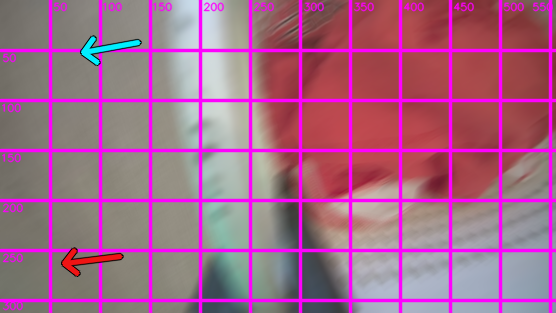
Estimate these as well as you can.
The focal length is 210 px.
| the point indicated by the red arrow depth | 21.8 cm |
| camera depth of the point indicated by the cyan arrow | 17.5 cm |
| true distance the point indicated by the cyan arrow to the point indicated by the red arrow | 22.3 cm |
